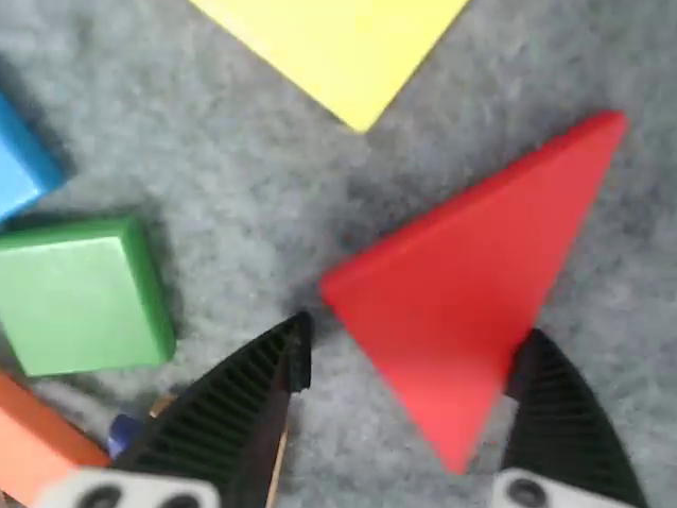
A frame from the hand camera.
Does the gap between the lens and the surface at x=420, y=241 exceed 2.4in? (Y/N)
Y.
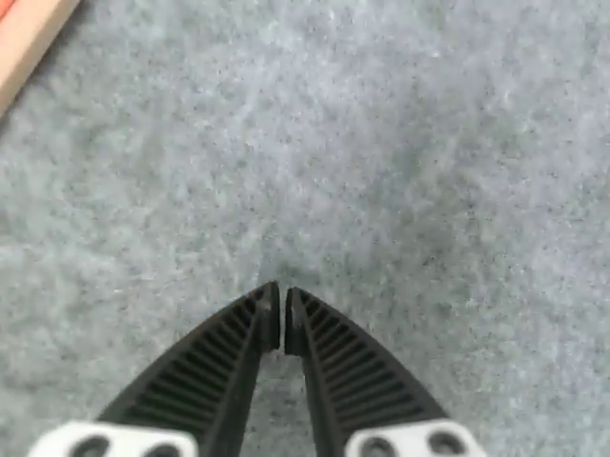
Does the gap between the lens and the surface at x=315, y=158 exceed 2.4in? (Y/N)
Y.
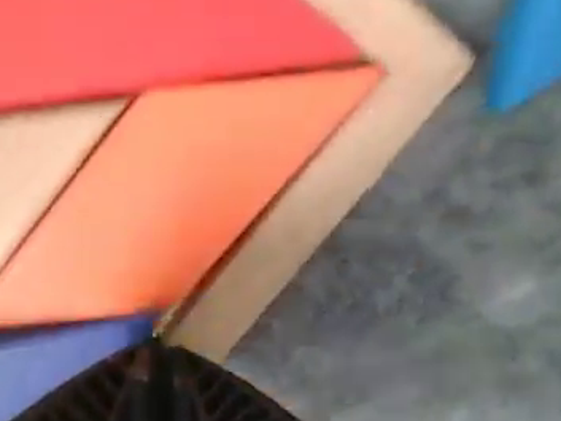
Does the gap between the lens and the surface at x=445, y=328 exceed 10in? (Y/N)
N.
